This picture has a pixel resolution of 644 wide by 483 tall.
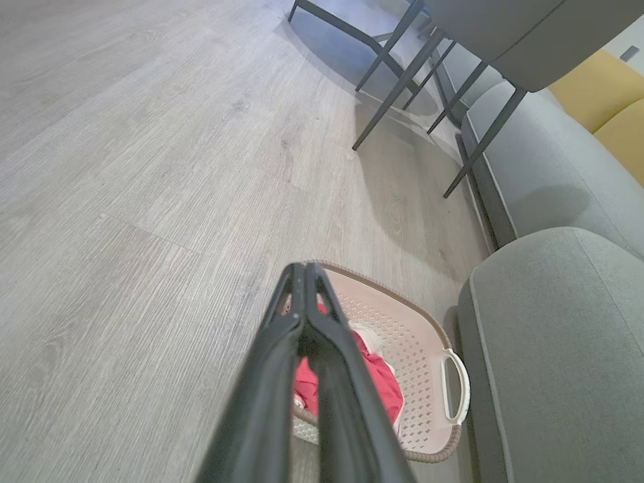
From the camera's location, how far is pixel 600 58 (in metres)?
1.79

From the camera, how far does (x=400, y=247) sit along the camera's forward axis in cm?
88.7

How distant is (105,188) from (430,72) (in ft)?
6.28

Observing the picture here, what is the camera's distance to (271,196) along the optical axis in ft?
2.54

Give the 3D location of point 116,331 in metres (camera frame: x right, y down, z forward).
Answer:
(-0.294, 0.128, 0.459)

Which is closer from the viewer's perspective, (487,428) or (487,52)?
(487,428)

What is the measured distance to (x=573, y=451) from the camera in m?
0.43

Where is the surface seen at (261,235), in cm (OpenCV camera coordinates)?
(-12.8, -1.5, 69.1)

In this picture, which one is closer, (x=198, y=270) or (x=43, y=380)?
(x=43, y=380)

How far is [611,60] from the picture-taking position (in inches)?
69.52

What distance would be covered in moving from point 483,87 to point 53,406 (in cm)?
196.8

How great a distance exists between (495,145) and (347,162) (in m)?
0.70

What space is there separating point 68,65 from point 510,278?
108.1 centimetres

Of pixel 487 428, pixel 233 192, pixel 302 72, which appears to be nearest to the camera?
pixel 487 428

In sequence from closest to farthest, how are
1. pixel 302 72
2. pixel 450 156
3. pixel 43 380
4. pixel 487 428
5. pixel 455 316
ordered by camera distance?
pixel 43 380, pixel 487 428, pixel 455 316, pixel 302 72, pixel 450 156

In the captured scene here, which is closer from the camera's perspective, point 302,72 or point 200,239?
point 200,239

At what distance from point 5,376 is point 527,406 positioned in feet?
2.35

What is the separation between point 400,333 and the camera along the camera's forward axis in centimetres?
57.9

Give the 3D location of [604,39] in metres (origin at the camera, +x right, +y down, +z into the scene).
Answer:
(0.707, -0.503, 0.780)

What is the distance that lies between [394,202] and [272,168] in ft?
1.29

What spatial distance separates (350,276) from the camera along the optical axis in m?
0.54

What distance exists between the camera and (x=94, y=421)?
38.9cm

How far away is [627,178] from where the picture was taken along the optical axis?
3.636 ft
